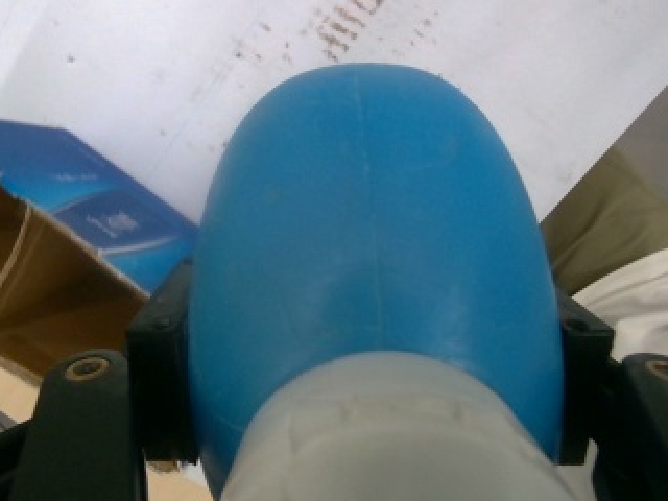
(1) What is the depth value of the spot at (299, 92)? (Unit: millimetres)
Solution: 87 millimetres or so.
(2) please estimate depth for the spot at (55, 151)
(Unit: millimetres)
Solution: It's roughly 329 millimetres from the lens.
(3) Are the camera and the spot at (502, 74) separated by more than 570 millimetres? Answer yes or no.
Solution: no
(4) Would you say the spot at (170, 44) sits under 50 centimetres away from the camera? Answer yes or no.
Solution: yes
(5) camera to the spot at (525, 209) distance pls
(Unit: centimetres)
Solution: The spot at (525, 209) sits about 8.3 centimetres away.
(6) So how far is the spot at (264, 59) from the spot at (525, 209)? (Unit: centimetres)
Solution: I'd say 35.3 centimetres.
